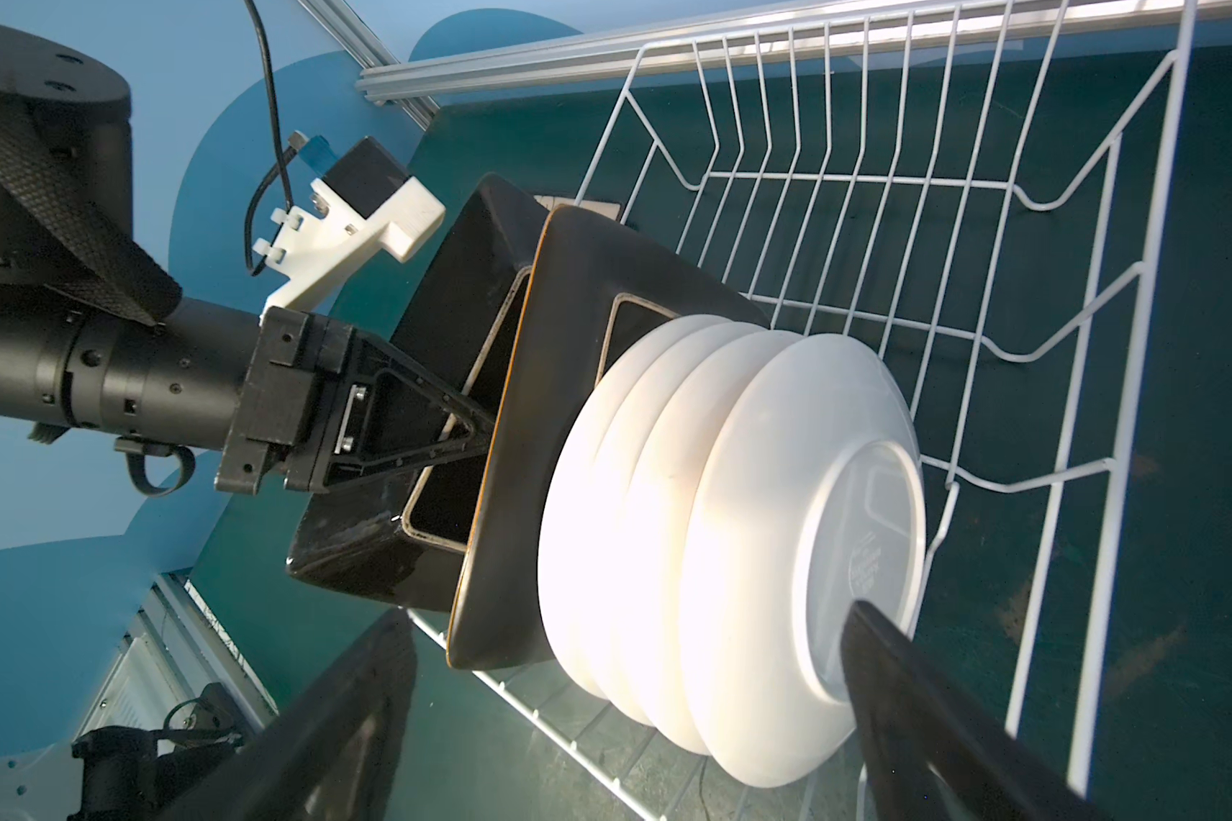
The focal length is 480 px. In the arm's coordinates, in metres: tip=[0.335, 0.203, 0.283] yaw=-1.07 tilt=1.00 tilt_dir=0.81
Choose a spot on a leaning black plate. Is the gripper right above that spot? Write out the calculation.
Leaning black plate: pixel (359, 549)
Going straight down, the gripper lands at: (737, 633)
Error right in the image ≈ -0.174 m
Error up in the image ≈ 0.032 m
Image right, in the arm's axes = (cos(yaw), sin(yaw)) = (cos(-1.07), sin(-1.07)) = (0.480, -0.877)
Image up, in the arm's axes = (-sin(yaw), cos(yaw)) = (0.877, 0.480)
Move = error right * image right + error up * image up = -0.174 * (0.480, -0.877) + 0.032 * (0.877, 0.480) = (-0.055, 0.168) m
New position = tip + move = (0.335, 0.203) + (-0.055, 0.168) = (0.280, 0.371) m
Length of the move = sqrt((-0.055)^2 + 0.168^2) = 0.177 m
Lined up (within 0.02 m)? 0.177 >= 0.02, so no
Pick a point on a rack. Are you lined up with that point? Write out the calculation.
Rack: pixel (895, 182)
Going straight down, the gripper lands at: (737, 633)
Error right in the image ≈ 0.122 m
Error up in the image ≈ 0.290 m
Image right, in the arm's axes = (cos(yaw), sin(yaw)) = (cos(-1.07), sin(-1.07)) = (0.480, -0.877)
Image up, in the arm's axes = (-sin(yaw), cos(yaw)) = (0.877, 0.480)
Move = error right * image right + error up * image up = 0.122 * (0.480, -0.877) + 0.290 * (0.877, 0.480) = (0.313, 0.032) m
New position = tip + move = (0.335, 0.203) + (0.313, 0.032) = (0.648, 0.235) m
Length of the move = sqrt(0.313^2 + 0.032^2) = 0.315 m
Lined up (within 0.02 m)? 0.315 >= 0.02, so no
